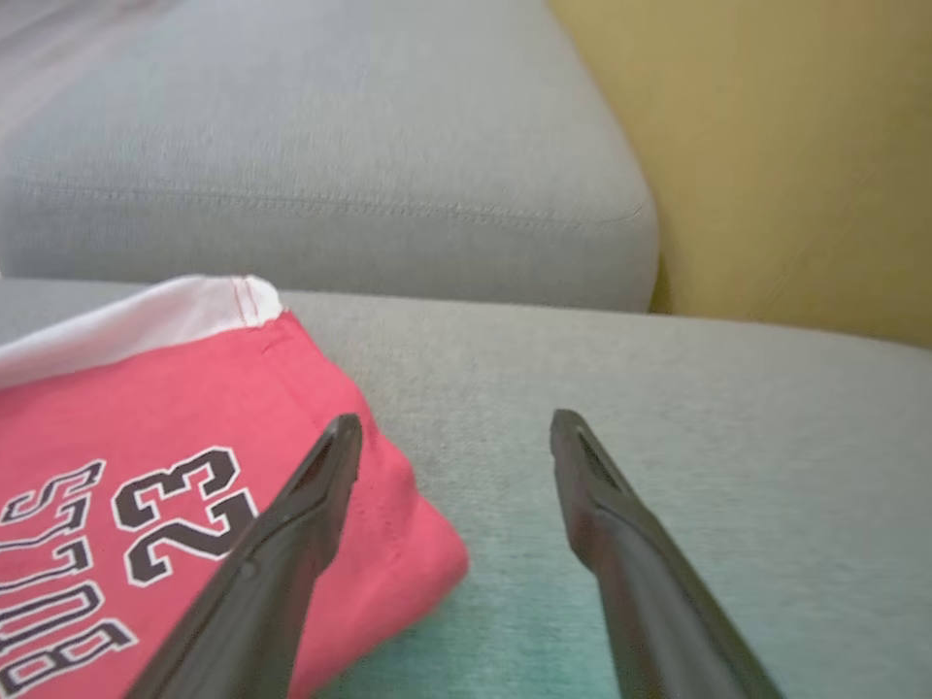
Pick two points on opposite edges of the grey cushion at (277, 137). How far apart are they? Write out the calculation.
Real span ≈ 45.8 cm
Edge pixels: (29, 124), (633, 157)
Apparent span = sqrt((633 - 29)^2 + (157 - 124)^2) = 605 px
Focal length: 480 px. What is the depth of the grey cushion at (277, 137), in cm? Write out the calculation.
Depth = focal length * real span / apparent span = 480 * 45.8 / 605 = 36.3 cm
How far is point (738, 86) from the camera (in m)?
0.370
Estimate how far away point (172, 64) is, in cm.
37.0
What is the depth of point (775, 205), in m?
0.344
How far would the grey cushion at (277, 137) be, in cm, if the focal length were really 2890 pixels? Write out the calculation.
Depth = focal length * real span / apparent span = 2890 * 45.8 / 605 = 218.8 cm
